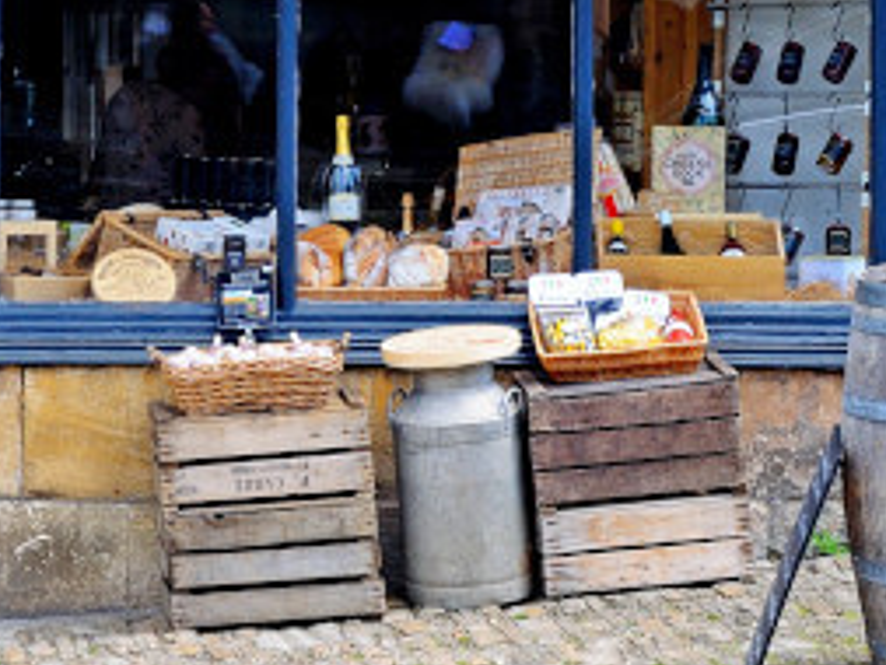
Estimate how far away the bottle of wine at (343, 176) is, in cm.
946.9
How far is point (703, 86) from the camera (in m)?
9.641
